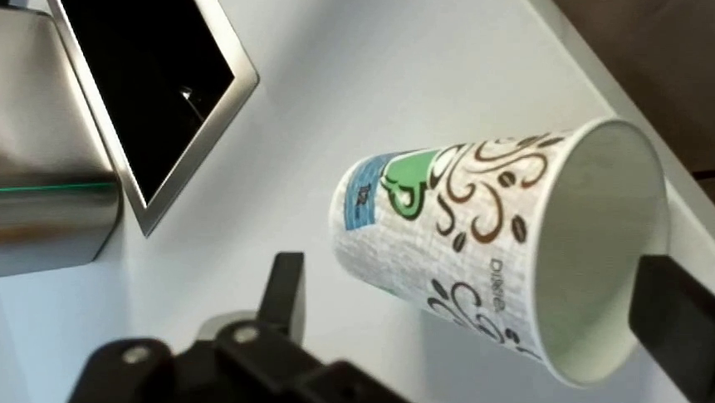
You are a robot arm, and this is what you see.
[request] Is the spot at pixel (634,323) nearer to the camera than the spot at pixel (380,274), or the other way round?
[reply] the spot at pixel (634,323)
[request] Length of the straight line joining the spot at pixel (340,384) and the spot at pixel (619,210)? (in mm)
[reply] around 162 mm
[request] Camera distance of the spot at pixel (683,203)? (in mm)
[reply] around 224 mm
[request] Judging by depth only, is the spot at pixel (619,210) nearer to the viewer than the spot at pixel (281,46)?
[reply] yep
[request] Say which is nearer to the lens: the spot at pixel (340,384) or the spot at pixel (623,64).
[reply] the spot at pixel (340,384)
[request] What is the direct line distance between the spot at pixel (634,323) and the spot at pixel (623,64)? (in mm)
[reply] around 998 mm
